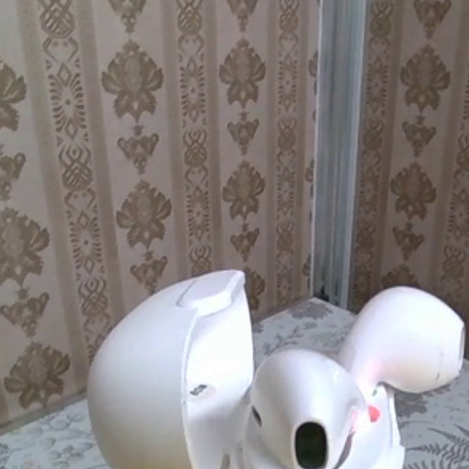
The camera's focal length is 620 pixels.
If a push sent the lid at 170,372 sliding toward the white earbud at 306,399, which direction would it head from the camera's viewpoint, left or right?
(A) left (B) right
B
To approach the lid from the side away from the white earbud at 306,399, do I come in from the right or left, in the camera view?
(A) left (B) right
A
